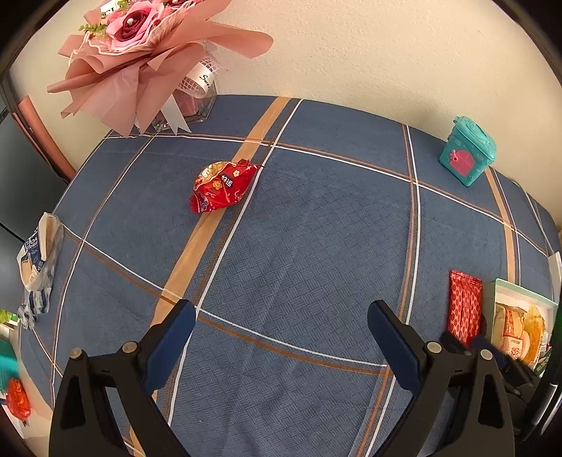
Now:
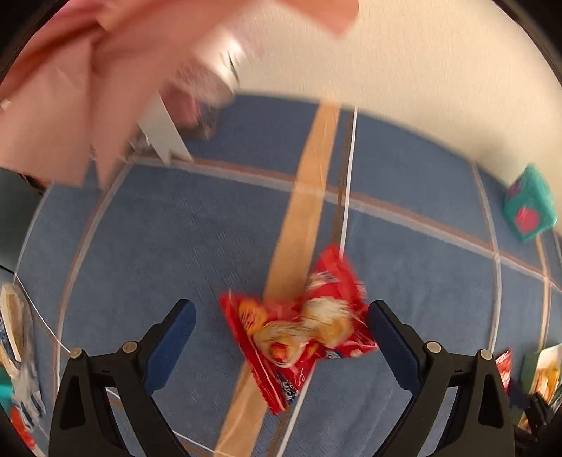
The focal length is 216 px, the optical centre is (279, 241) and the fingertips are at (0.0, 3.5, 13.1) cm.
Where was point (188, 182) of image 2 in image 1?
[186, 143]
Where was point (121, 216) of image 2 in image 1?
[144, 163]
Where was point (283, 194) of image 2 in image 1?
[238, 144]
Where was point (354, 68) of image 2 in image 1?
[298, 70]
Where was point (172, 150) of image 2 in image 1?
[179, 128]
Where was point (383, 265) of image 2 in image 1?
[289, 174]
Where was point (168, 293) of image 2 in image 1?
[166, 194]
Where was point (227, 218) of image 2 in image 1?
[204, 156]
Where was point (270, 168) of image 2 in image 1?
[232, 135]
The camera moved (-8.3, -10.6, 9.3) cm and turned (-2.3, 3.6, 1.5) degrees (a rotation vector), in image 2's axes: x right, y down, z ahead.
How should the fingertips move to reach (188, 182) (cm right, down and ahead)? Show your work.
In image 1: (186, 143)
Lens distortion: too large to triangulate
Estimated depth ~ 18.1 cm
Right of the camera ~ -8.5 cm
Down from the camera ~ -5.4 cm
Offset = (right, down, depth) - fingertips = (-8.5, -5.4, 18.1) - (0.0, 3.5, 13.1) = (-8.5, -8.9, 5.0) cm
Is that point where the fingertips would close? no
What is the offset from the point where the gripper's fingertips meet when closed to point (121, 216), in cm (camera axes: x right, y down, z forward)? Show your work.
In image 1: (144, 163)
Lens distortion: too large to triangulate
Estimated depth ~ 17.0 cm
Right of the camera ~ -15.6 cm
Down from the camera ~ -2.5 cm
Offset = (right, down, depth) - fingertips = (-15.6, -2.5, 17.0) - (0.0, 3.5, 13.1) = (-15.6, -6.0, 3.9) cm
Is that point where the fingertips would close? no
